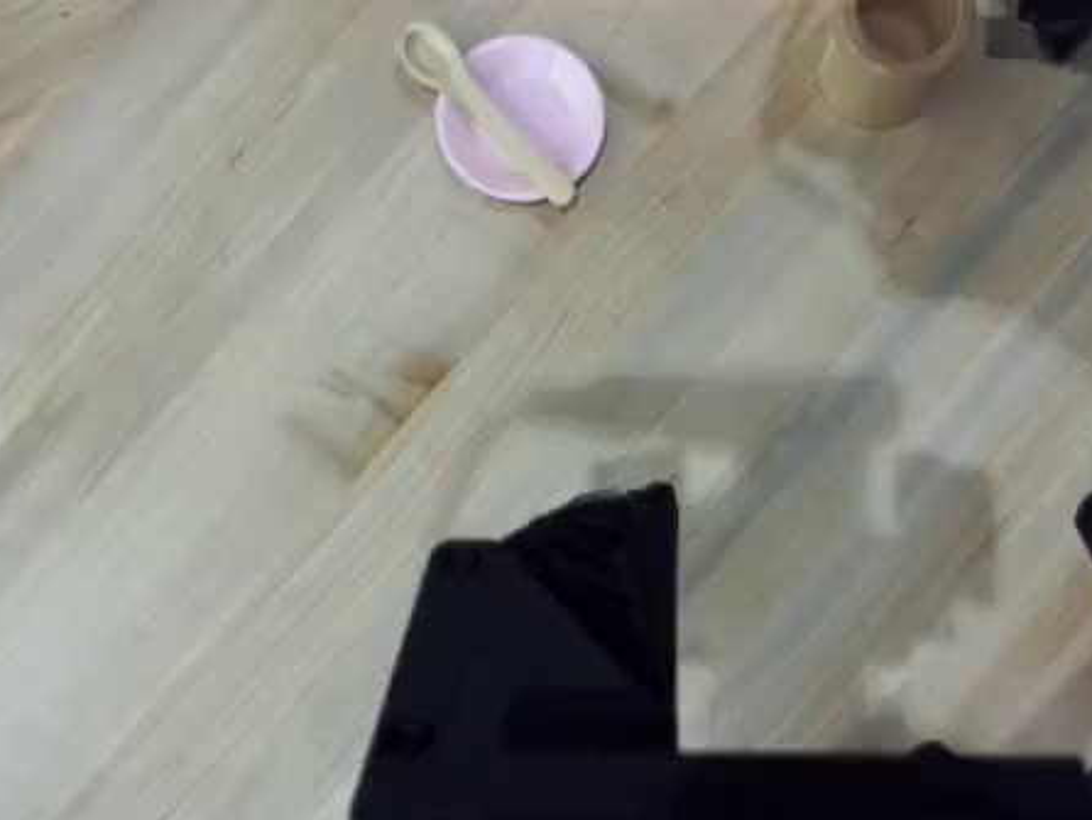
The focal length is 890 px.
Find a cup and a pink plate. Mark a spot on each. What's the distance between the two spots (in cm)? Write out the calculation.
Cup: pixel (894, 37), depth ≈ 41.6 cm
Pink plate: pixel (534, 77), depth ≈ 42.6 cm
Offset across the image ≈ 17.0 cm
Depth offset = 42.6 - 41.6 = 1.0 cm
Distance = √(offset across the image² + depth offset²) = √(17.0² + 1.0²) = 17.0 cm
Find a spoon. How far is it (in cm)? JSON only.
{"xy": [432, 57], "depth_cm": 42.3}
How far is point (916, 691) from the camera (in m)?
0.43
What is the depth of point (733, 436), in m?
0.43
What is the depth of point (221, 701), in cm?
42.4
